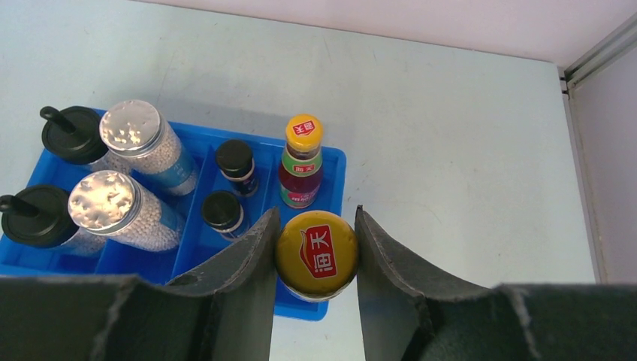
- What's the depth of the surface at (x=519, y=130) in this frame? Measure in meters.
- 0.535 m
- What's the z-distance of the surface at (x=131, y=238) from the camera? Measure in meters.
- 0.316 m
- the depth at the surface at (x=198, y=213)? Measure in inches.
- 16.1 in
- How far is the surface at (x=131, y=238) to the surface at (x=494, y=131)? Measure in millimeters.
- 535 mm
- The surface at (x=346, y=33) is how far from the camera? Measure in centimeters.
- 56.9 cm
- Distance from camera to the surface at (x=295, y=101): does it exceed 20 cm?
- yes
